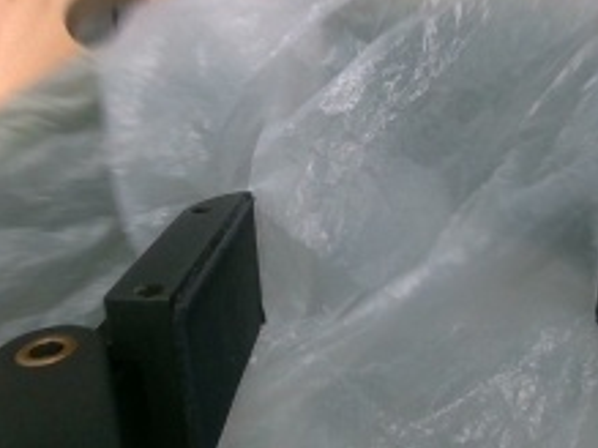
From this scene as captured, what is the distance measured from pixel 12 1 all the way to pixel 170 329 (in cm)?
35.5

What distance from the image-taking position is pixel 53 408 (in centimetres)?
6.8

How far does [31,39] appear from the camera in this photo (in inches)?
14.20

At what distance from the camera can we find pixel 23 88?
0.348 m

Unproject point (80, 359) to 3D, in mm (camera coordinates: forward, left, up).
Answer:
(76, 26, -17)

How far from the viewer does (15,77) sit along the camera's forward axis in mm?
350

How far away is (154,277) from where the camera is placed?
0.084 metres

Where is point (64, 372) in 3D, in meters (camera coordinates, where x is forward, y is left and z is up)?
(0.074, 0.027, -0.018)

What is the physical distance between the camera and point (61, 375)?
0.073m

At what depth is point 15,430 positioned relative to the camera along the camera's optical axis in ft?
0.213

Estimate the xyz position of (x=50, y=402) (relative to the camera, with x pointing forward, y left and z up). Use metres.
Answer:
(0.069, 0.027, -0.020)

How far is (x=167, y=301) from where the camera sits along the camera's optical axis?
7.7 cm

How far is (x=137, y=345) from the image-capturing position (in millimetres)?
79
